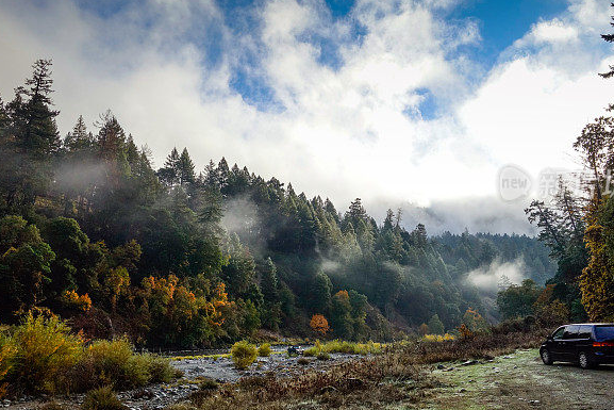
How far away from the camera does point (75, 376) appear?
1562 centimetres

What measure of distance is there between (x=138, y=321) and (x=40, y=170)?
2619 centimetres

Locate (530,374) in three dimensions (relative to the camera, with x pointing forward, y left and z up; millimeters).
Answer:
(13576, -7567, -5696)

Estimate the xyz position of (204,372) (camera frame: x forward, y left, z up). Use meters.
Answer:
(24.92, 6.33, -10.27)

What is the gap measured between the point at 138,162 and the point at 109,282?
34.0 meters

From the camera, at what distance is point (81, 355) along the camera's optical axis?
16.9 metres

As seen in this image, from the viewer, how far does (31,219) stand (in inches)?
2007

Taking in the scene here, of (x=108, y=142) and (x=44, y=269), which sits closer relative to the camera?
(x=44, y=269)

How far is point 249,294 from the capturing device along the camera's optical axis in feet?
243

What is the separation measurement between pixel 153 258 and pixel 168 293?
11582 millimetres

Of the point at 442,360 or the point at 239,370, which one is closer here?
the point at 442,360

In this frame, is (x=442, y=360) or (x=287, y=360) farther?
(x=287, y=360)

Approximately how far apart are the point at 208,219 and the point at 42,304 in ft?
98.6

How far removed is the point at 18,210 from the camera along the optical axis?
50505mm

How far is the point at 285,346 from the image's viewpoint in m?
59.9

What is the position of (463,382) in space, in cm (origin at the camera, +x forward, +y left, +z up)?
(1305, -508, -574)

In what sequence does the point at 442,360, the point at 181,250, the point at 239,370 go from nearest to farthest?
the point at 442,360, the point at 239,370, the point at 181,250

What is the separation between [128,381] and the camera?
1691 cm

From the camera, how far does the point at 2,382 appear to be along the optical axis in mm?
13666

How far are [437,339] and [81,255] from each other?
142ft

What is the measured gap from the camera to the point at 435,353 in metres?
23.2

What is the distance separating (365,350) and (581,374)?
35026 millimetres

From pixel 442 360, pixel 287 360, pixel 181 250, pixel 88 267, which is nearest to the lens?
pixel 442 360
